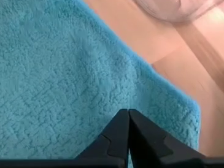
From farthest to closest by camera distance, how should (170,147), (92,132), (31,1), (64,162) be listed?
(31,1), (92,132), (170,147), (64,162)

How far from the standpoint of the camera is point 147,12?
148 millimetres

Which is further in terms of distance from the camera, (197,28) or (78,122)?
(197,28)

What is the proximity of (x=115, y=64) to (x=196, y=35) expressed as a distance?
2.64 inches

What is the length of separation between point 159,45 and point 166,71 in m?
0.020

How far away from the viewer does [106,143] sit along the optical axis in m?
0.068

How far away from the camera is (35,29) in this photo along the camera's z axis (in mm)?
132

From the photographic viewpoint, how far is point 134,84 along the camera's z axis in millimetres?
126

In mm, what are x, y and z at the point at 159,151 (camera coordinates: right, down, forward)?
(15, 21, 63)

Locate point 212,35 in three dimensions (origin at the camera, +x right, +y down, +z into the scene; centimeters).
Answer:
(7.5, -3.6, 14.8)

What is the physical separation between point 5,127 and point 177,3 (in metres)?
0.147

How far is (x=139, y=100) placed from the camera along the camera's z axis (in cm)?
12.3

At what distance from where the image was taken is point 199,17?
152 millimetres

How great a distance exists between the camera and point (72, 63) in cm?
12.7

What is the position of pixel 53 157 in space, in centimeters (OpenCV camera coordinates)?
(-3.2, 4.1, 11.0)

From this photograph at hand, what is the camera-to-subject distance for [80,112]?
0.389 ft

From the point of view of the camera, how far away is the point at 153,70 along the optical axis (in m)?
0.129

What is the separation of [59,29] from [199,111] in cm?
10.4

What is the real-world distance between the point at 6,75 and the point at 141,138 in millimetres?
93

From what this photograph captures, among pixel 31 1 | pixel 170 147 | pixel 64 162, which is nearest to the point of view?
pixel 64 162

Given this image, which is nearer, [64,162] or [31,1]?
[64,162]

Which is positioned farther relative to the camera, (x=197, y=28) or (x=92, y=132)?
(x=197, y=28)

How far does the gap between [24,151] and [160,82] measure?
0.090 metres
